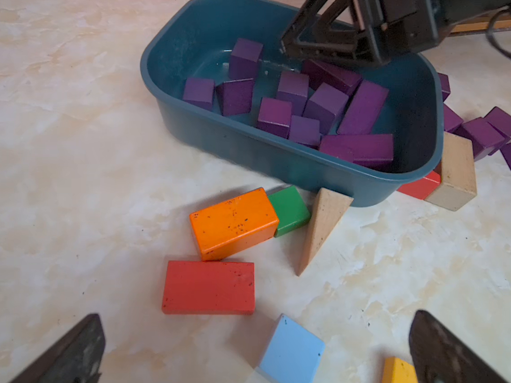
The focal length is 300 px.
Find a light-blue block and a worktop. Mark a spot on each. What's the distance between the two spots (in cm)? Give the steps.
Light-blue block: pixel (291, 358), depth ≈ 17.1 cm
Worktop: pixel (13, 123), depth ≈ 27.5 cm
Offset across the image ≈ 27.5 cm
Depth offset = 27.5 - 17.1 = 10.4 cm
Straight-line distance = sqrt(offset across the image^2 + depth offset^2) = sqrt(27.5^2 + 10.4^2) = 29.4 cm
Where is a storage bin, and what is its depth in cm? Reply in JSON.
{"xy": [294, 167], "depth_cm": 23.4}
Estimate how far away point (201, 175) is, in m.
0.264
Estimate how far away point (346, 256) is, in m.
0.237
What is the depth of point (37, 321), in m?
0.193
